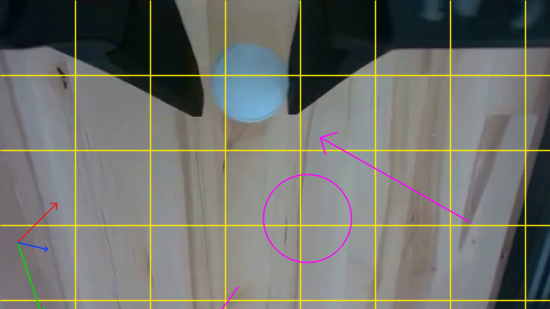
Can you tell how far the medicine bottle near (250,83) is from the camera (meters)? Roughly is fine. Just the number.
0.09
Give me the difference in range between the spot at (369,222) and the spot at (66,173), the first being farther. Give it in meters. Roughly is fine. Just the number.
0.04
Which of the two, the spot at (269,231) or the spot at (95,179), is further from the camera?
spot at (269,231)
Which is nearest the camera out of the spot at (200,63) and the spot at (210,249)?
spot at (200,63)
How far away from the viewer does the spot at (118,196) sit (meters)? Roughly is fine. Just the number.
0.16
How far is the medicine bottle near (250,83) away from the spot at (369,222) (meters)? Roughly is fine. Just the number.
0.14
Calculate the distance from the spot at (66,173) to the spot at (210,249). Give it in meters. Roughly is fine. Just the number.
0.09
